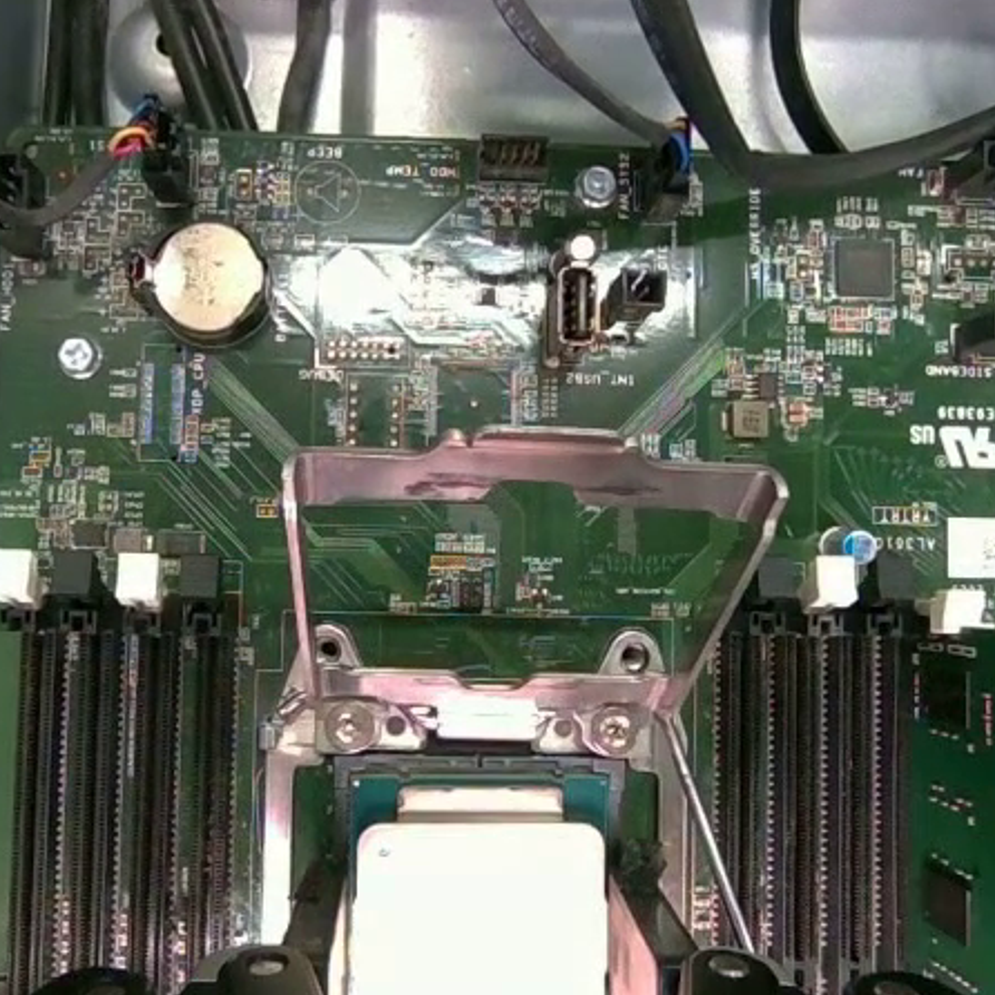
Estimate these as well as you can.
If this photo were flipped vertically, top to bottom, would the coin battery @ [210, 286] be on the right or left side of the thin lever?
Left

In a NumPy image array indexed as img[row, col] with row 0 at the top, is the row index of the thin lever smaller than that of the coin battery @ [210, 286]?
No

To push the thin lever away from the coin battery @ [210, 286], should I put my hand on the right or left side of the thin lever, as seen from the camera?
Left

